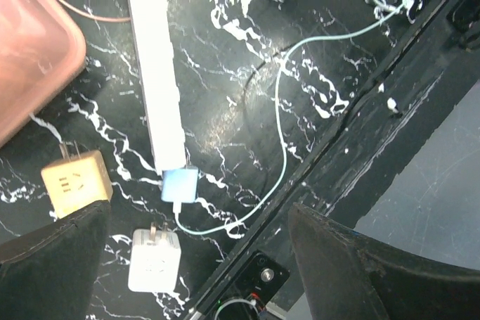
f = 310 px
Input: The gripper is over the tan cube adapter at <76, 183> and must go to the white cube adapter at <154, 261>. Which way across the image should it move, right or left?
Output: right
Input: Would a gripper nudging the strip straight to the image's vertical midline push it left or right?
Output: right
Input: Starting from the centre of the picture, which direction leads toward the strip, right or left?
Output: left
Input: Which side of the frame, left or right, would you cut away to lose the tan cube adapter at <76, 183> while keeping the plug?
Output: left
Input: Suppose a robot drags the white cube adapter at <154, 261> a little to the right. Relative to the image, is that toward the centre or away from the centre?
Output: toward the centre
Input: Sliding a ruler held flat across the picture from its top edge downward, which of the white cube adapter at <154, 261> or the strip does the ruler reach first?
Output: the strip
